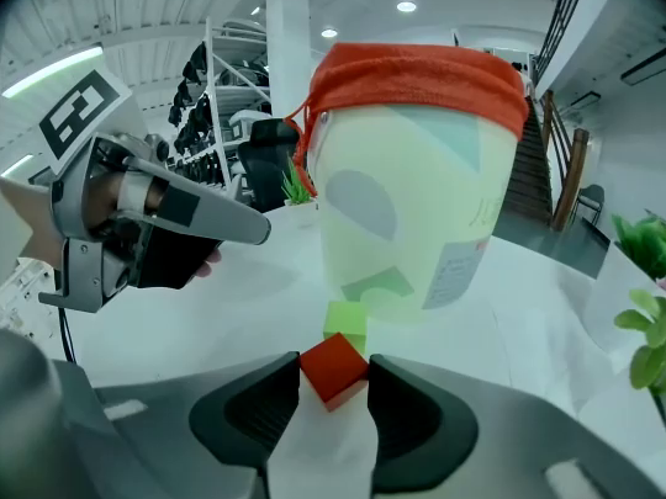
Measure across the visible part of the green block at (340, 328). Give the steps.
True span ≈ 2.8 cm
Opposite edges: (324, 328), (365, 328)
Apparent span = 365 − 324 = 41 px
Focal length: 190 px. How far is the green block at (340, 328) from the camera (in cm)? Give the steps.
Depth = focal length × true span ÷ apparent span = 190 × 2.8 ÷ 41 = 13.0 cm
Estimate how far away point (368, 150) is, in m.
0.10
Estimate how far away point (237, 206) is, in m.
0.11
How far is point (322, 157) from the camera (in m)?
0.12
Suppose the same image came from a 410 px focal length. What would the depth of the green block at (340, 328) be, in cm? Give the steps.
Depth = focal length × true span ÷ apparent span = 410 × 2.8 ÷ 41 = 28.0 cm
